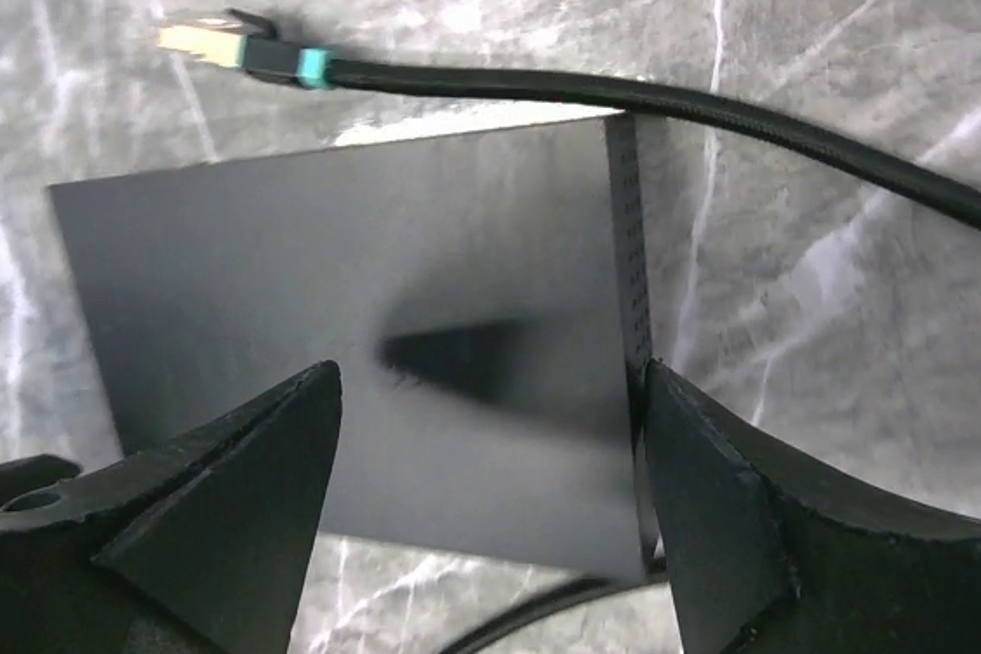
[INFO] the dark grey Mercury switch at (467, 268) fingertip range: 26 millimetres.
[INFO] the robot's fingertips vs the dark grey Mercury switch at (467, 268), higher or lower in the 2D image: Lower.
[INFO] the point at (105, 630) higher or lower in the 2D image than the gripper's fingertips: Lower.
